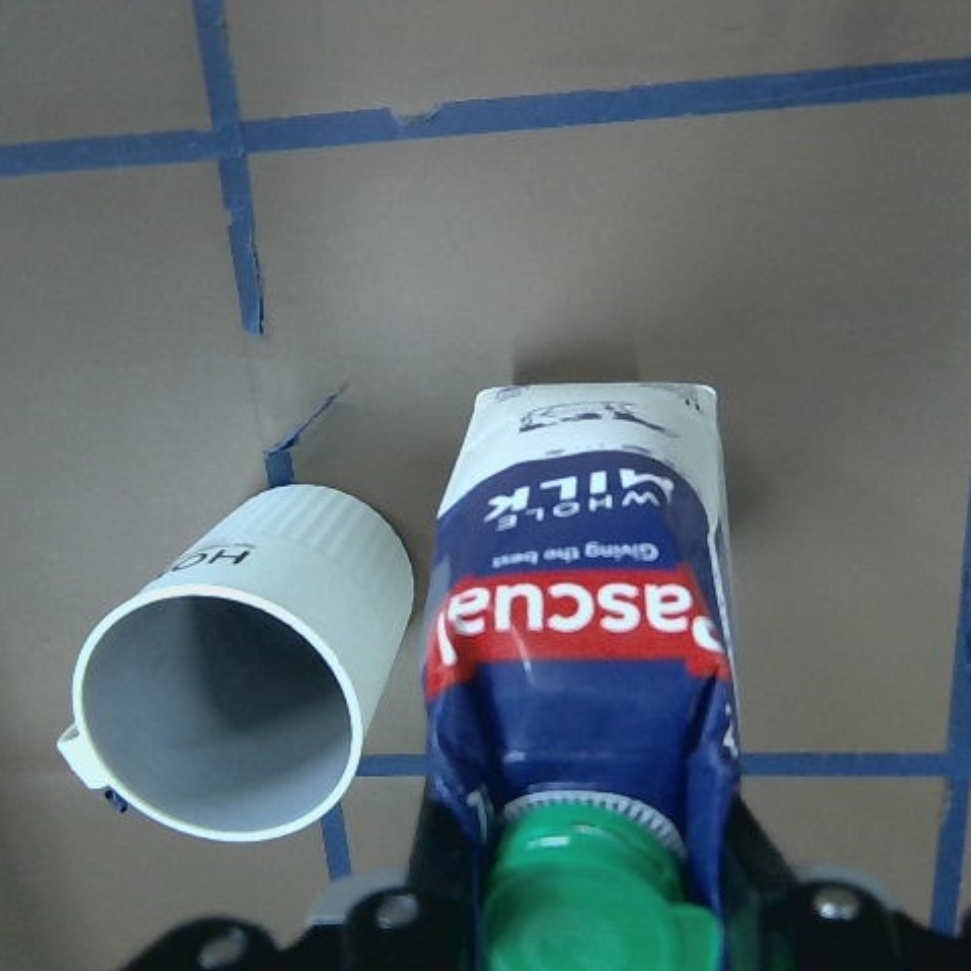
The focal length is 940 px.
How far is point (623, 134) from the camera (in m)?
0.293
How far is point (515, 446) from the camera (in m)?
0.207
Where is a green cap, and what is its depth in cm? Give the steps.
Pixel: (582, 890)
Edge pixels: (489, 887), (680, 887)
Span in pixels = 680 - 489 = 191 px
True span ≈ 2.6 cm
Distance from the camera = focal length · true span / span in pixels = 940 · 2.6 / 191 = 12.8 cm
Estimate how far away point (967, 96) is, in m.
0.279
